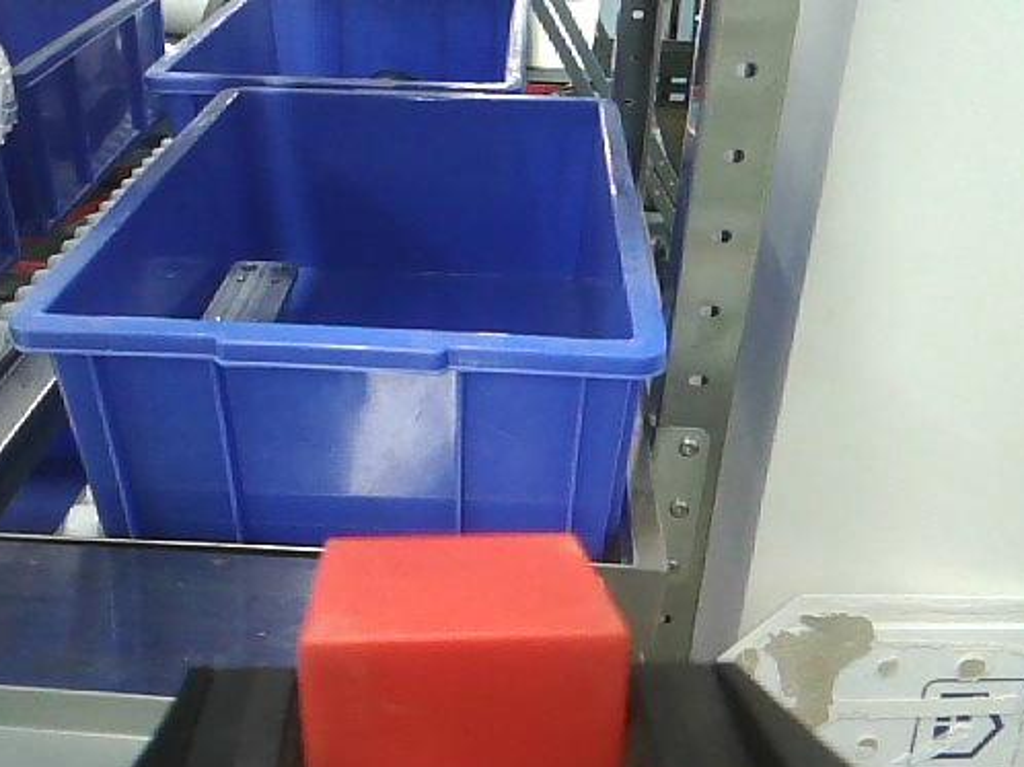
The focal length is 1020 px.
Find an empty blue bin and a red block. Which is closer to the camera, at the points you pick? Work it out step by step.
Empty blue bin: pixel (360, 393), depth ≈ 54.9 cm
Red block: pixel (465, 720), depth ≈ 10.3 cm
Compare the depths: 10.3 < 54.9
Answer: red block
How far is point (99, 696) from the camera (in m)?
0.45
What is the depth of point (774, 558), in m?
0.83
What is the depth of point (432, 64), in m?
1.31
